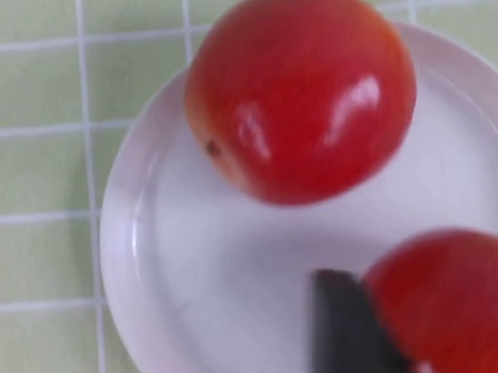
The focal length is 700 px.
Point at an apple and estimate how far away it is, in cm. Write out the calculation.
Pixel: (299, 96)
Edge pixels: (213, 160), (390, 23)
Apparent size = √((390 - 213)² + (160 - 23)²) = 224 px
True size ≈ 7.6 cm
Distance from the camera = focal length · true size / apparent size = 700 · 7.6 / 224 = 23.8 cm
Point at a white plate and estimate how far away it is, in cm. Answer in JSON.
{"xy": [205, 266], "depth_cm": 29.9}
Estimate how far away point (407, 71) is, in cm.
23.6
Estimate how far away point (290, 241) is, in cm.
29.5
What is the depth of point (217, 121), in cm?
22.3
